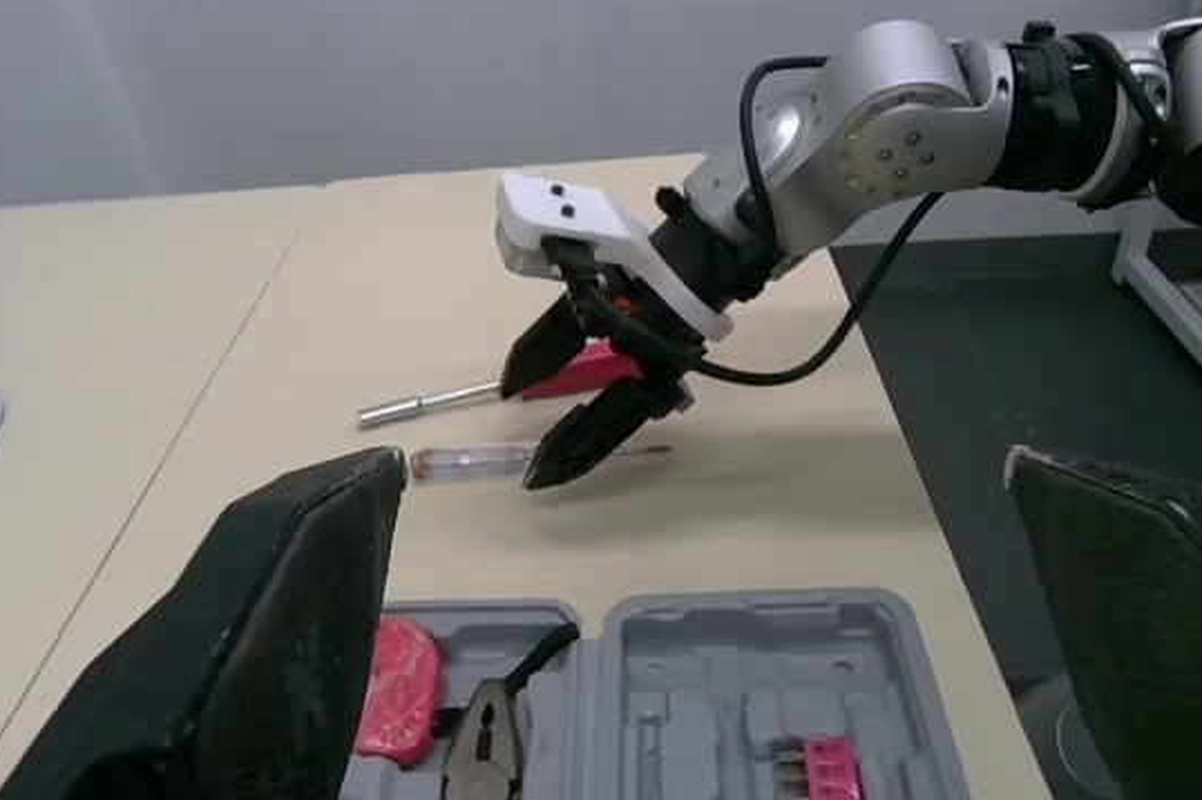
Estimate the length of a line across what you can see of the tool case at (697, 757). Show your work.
Real size: about 14.3 cm
Edges: (526, 757), (957, 757)
Size in pixels = 957 - 526 = 431 px
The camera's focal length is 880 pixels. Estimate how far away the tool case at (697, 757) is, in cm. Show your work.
Distance = focal length * real size / size in pixels = 880 * 14.3 / 431 = 29.2 cm
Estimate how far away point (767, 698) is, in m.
0.31
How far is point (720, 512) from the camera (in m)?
0.40
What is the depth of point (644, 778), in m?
0.29
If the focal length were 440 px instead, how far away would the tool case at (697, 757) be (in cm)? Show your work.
Distance = focal length * real size / size in pixels = 440 * 14.3 / 431 = 14.6 cm
